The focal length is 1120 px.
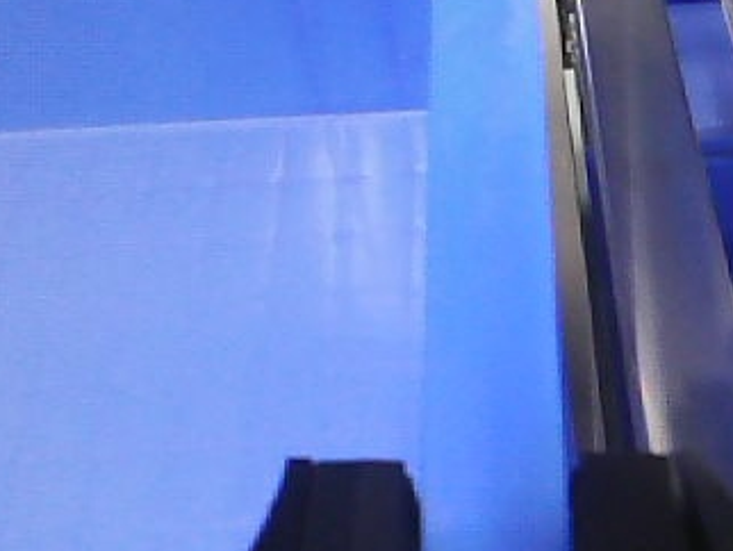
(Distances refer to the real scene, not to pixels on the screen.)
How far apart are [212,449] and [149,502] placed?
0.019 meters

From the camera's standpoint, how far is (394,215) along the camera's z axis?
0.334 meters

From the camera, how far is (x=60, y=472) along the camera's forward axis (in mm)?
299

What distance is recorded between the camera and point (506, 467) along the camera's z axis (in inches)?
4.67

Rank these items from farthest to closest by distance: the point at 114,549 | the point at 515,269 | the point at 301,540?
the point at 114,549, the point at 515,269, the point at 301,540

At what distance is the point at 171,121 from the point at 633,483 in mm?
272

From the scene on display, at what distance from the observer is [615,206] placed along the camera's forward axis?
0.375 meters

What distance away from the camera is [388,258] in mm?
324

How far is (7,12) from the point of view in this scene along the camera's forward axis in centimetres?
31.3

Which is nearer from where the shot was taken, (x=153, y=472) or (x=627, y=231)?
(x=153, y=472)

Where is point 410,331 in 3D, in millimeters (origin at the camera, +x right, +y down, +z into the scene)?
(12, 16, 316)

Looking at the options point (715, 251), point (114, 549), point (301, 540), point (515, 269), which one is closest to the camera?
point (301, 540)

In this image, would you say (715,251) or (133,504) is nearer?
(133,504)

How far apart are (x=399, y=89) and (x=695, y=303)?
117 mm

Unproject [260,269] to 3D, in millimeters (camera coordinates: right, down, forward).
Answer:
(-30, -2, 321)

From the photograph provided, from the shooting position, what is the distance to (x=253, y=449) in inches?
11.52

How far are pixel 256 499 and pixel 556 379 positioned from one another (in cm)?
16.6

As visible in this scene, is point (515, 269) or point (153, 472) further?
point (153, 472)

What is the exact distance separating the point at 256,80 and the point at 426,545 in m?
0.246

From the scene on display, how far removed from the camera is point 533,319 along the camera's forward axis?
0.139 meters

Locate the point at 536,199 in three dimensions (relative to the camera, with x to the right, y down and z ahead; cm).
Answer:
(2.3, -1.0, 15.2)

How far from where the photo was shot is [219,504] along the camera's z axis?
0.285 meters
